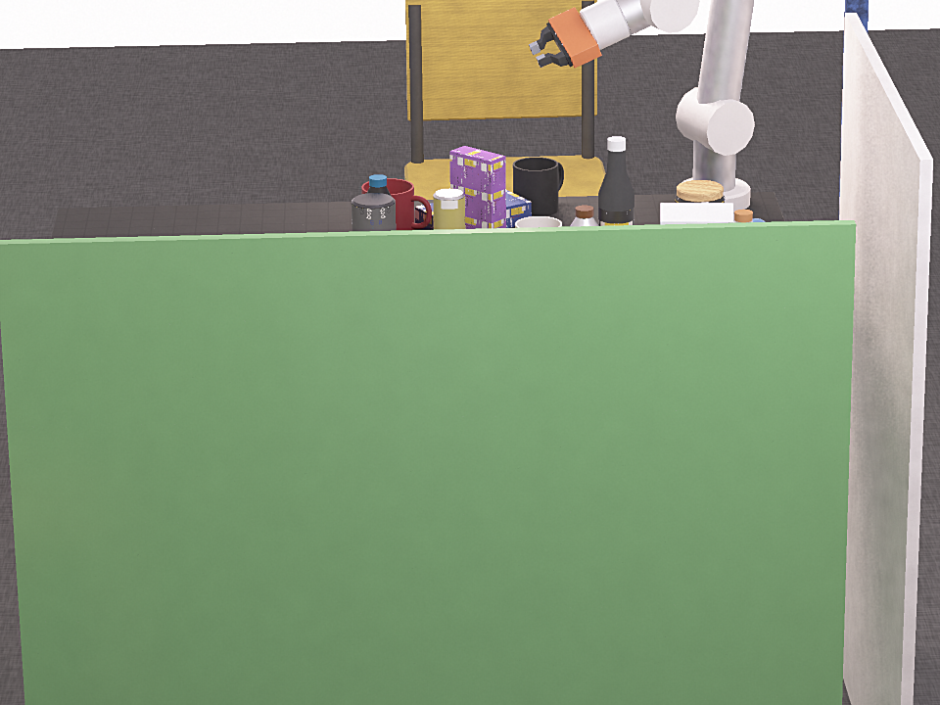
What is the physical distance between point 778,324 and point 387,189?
88.4 centimetres

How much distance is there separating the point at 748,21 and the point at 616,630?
45.92 inches

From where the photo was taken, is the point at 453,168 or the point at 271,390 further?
the point at 453,168

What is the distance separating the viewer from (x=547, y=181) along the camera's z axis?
238.43 inches

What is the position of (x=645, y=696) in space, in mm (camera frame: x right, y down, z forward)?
(279, 547, 5512)

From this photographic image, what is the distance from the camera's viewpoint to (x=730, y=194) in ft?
19.906

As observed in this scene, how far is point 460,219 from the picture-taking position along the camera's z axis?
577.7cm

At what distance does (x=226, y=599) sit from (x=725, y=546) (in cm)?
78.3

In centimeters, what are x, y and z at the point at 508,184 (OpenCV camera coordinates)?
(8.4, -36.6, 755.6)

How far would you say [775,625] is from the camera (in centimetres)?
547.5

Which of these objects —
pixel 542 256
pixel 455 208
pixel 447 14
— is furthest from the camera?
pixel 447 14

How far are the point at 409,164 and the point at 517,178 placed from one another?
165.3cm

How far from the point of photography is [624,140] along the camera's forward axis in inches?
225.06

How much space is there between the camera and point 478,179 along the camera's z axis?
19.151ft

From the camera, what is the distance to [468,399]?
5.320m

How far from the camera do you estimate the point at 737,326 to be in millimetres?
5293
